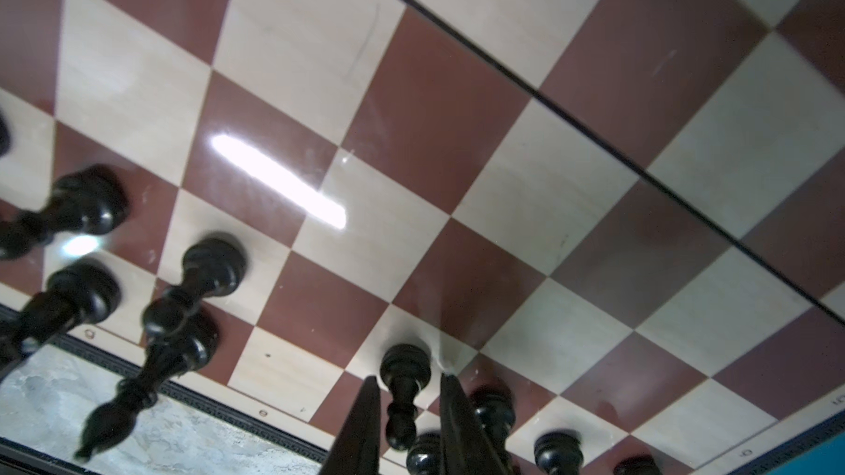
For the fingers to point straight at the black pawn @ x=407, y=362, how much horizontal and vertical travel is needed? Reply in plain English.
I'd say 0.1cm to the right and 0.8cm up.
